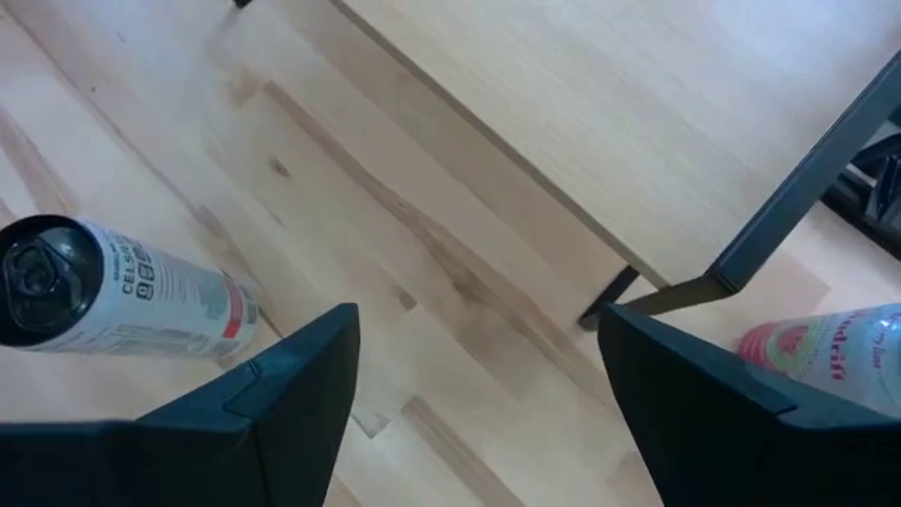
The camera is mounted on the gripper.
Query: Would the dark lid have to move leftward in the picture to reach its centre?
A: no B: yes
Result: A
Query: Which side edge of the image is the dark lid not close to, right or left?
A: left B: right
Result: B
